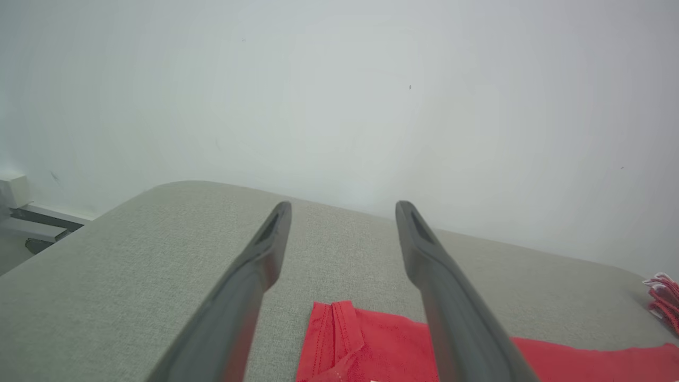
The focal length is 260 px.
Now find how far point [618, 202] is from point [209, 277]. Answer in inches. 36.3 inches
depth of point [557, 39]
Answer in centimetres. 48.9 centimetres
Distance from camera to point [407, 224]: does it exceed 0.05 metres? yes
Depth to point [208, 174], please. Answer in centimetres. 62.7 centimetres
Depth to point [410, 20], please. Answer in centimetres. 48.7 centimetres
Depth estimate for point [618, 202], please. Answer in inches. 24.7 inches
